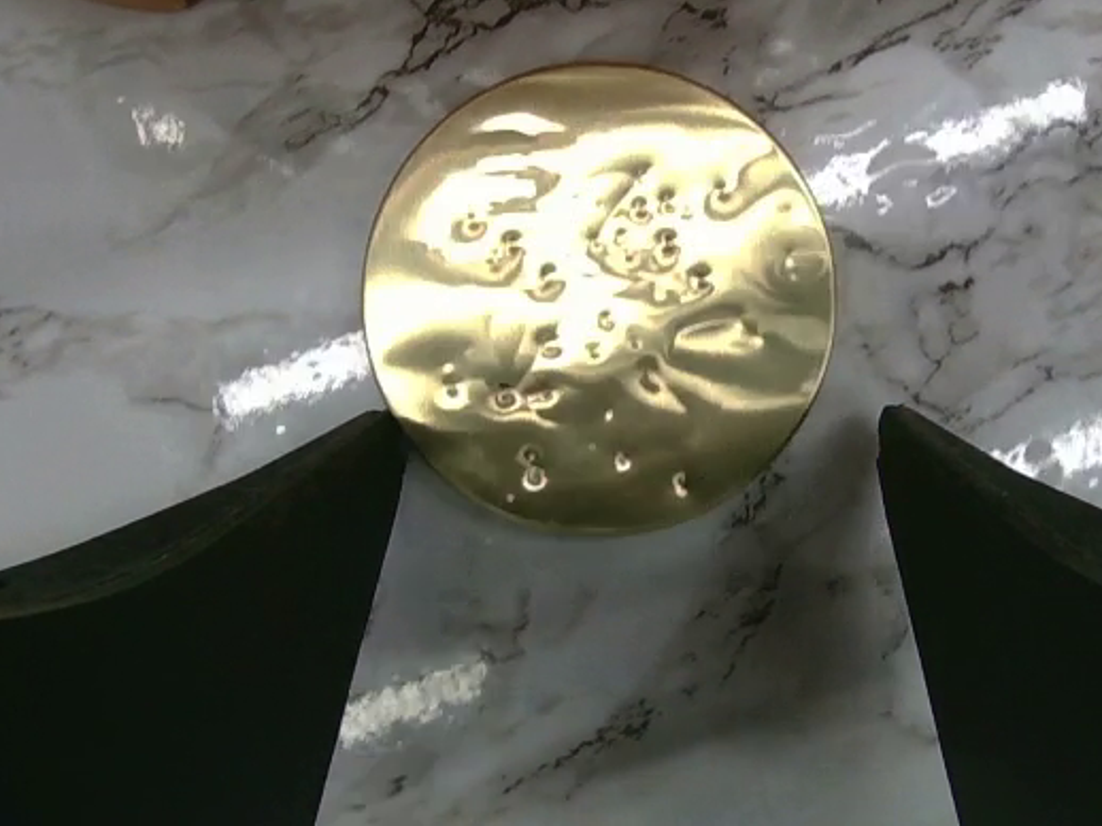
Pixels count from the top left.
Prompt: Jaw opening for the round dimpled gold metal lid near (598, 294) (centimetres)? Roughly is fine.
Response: approximately 8 centimetres

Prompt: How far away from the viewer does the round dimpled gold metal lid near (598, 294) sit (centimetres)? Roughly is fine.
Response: approximately 14 centimetres

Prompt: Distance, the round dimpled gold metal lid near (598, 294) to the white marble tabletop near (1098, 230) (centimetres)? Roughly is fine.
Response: approximately 10 centimetres

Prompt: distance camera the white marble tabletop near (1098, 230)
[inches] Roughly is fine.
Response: approximately 6 inches

